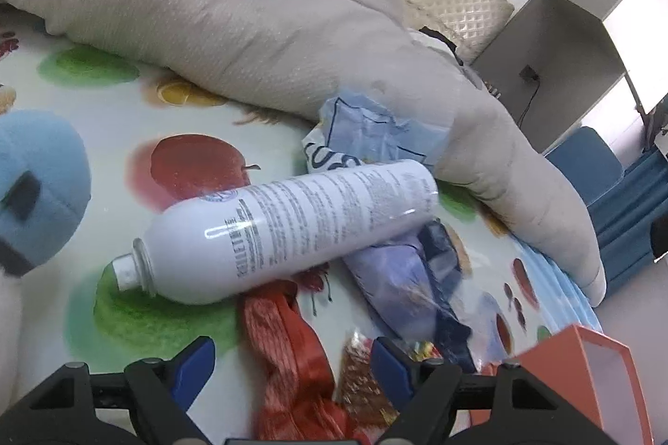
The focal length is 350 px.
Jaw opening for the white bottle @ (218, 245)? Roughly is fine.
55mm.

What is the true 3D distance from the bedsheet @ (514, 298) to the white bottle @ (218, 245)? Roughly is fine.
435mm.

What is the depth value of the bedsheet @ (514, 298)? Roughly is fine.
427mm.

